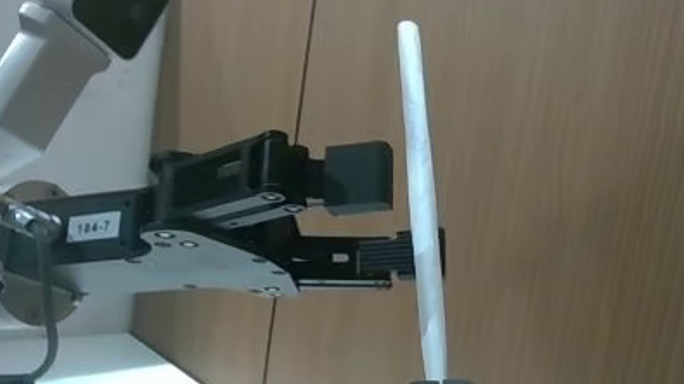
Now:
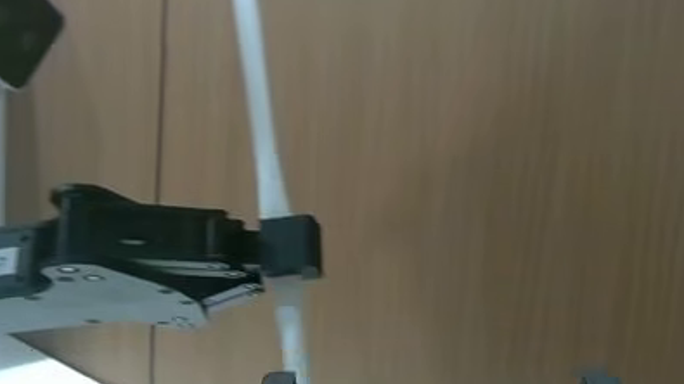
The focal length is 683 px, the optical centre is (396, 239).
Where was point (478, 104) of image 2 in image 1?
[619, 153]
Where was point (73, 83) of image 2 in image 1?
[216, 107]
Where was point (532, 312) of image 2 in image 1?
[661, 369]
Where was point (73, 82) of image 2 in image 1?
[216, 106]
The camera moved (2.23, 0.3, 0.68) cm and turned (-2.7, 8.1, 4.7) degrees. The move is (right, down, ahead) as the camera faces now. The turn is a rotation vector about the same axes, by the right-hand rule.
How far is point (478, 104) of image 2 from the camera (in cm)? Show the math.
Match in image 1: (619, 153)
Lens distortion: small
Corrected for the turn = (619, 153) rotated by (2.7, -8.1, -4.7) degrees = (509, 110)
Shift in x = 509 - 478 = 31 px
Pixels from centre = 509 - 396 = 113 px
Depth = (focal length × move right - pixels from centre × move ahead) / shift = (683 × 2.23 - 113 × 0.68) / 31 = (1523.09 - 76.84) / 31 = 1446.25 / 31 = 46.7 cm
